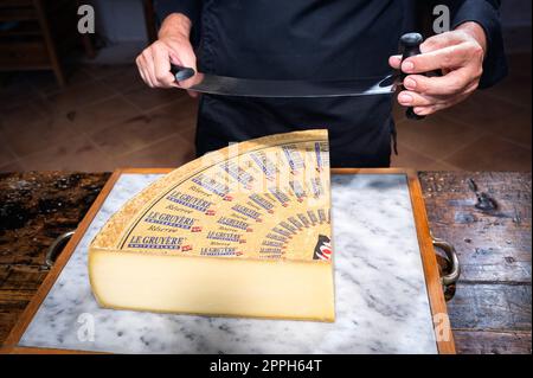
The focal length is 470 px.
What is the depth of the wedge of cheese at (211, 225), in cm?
74.4
